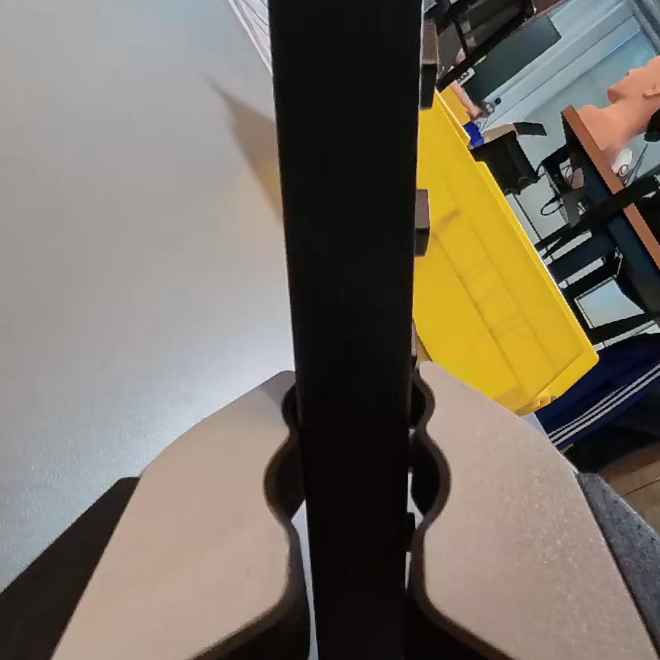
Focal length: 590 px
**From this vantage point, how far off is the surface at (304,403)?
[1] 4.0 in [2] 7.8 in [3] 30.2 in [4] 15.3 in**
1

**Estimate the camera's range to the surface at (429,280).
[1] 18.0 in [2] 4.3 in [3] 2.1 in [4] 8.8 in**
1

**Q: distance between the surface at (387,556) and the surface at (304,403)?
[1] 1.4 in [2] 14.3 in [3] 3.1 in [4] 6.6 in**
1

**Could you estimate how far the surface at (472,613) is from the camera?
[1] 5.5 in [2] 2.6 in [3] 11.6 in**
2

